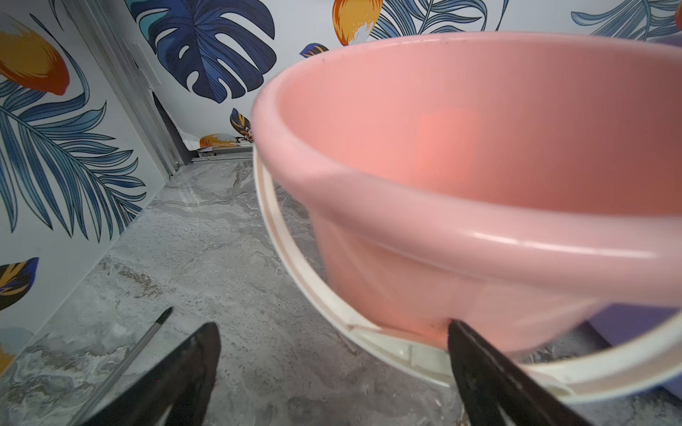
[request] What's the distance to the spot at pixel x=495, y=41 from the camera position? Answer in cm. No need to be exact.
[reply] approximately 18 centimeters
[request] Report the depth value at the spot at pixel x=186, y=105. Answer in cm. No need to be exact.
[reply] approximately 45 centimeters
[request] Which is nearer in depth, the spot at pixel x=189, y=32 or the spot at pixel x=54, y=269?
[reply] the spot at pixel x=54, y=269
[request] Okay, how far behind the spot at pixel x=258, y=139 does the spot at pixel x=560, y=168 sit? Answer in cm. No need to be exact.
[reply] approximately 9 centimeters
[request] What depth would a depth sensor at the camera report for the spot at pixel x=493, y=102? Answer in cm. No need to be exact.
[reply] approximately 20 centimeters
